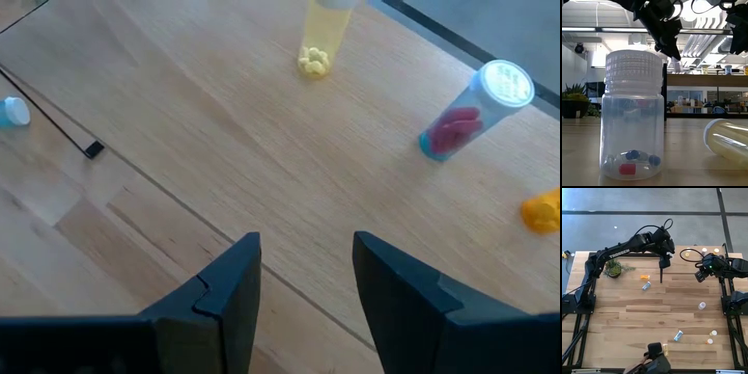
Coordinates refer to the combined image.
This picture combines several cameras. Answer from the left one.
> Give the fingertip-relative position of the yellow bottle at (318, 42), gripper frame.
Right by 1.1 cm; up by 6.7 cm; forward by 11.8 cm
